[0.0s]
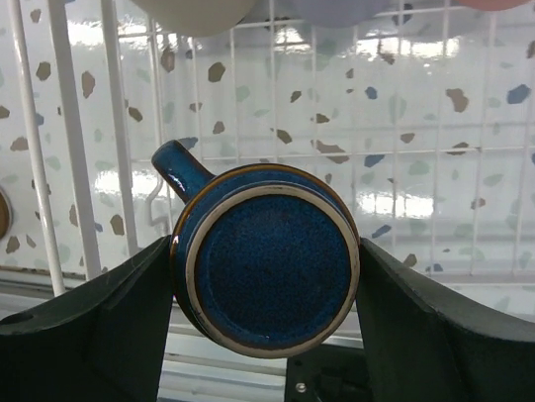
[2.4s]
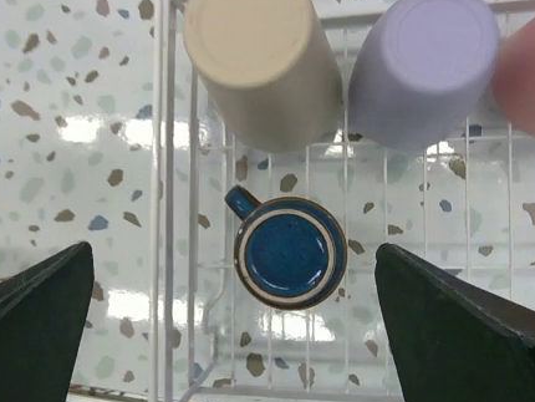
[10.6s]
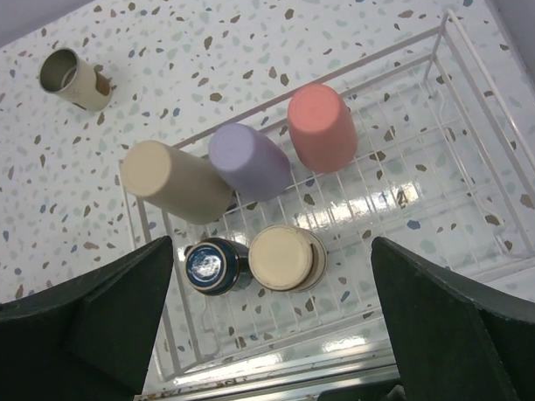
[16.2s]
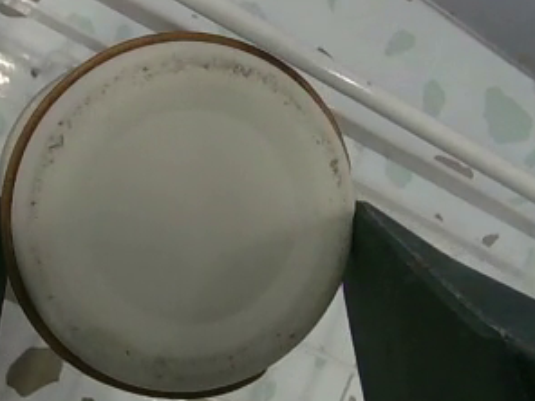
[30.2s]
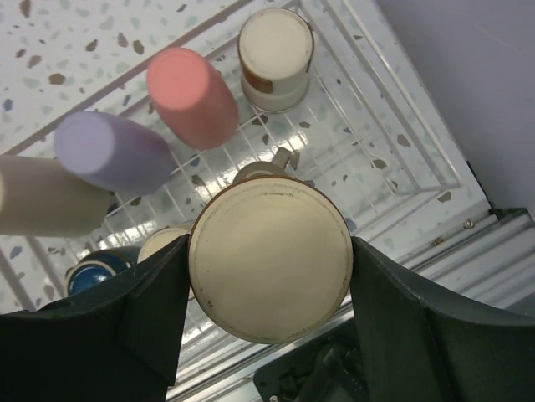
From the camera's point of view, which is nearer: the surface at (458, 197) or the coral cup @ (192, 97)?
The coral cup @ (192, 97).

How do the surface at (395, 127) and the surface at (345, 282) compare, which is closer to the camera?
The surface at (345, 282).

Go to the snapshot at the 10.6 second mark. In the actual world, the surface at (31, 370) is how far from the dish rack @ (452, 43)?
0.431 meters.

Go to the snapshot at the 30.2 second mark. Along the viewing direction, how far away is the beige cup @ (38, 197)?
0.271 meters.

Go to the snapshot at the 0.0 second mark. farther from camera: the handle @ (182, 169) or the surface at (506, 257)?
The surface at (506, 257).

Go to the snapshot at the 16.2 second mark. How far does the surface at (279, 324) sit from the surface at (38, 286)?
0.046 meters.

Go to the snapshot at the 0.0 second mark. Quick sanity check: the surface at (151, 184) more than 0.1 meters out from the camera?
Yes.

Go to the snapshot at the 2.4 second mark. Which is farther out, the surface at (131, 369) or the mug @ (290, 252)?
The surface at (131, 369).

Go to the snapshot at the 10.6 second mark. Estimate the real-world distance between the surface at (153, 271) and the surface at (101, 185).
0.513 meters.

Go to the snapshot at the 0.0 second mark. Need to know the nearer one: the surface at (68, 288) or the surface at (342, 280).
The surface at (342, 280).

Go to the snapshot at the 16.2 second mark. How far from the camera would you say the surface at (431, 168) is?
0.306 meters.

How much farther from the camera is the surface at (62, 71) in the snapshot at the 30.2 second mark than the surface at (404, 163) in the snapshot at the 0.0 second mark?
0.124 meters.

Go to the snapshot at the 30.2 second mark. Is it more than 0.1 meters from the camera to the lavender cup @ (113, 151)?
Yes.

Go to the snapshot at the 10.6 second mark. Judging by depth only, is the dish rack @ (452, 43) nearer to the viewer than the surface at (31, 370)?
No.

